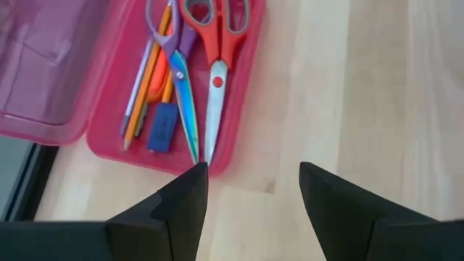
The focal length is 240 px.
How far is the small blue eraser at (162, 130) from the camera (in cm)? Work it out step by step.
Real span: about 5.0 cm
Opposite edges: (156, 152), (170, 103)
Span in pixels = sqrt((170 - 156)^2 + (152 - 103)^2) = 51 px
Depth = focal length * real span / span in pixels = 240 * 5.0 / 51 = 23.5 cm
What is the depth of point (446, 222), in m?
0.041
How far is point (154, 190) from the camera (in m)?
0.225
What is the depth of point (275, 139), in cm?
20.8
